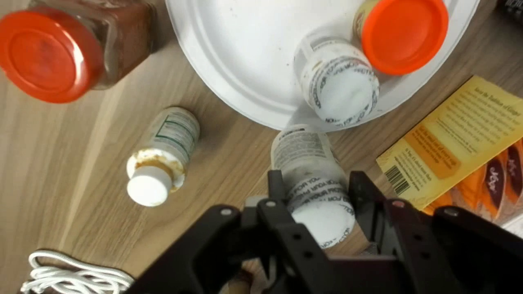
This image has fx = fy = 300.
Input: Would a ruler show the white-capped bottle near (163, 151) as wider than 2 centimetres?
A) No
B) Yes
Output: B
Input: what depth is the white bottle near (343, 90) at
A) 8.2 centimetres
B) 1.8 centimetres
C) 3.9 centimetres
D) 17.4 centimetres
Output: D
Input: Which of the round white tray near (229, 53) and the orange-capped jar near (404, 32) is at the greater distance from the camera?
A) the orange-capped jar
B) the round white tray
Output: B
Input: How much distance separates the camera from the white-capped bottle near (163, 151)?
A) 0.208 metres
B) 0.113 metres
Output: A
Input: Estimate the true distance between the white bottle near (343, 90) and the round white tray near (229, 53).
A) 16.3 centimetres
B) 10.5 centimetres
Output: B
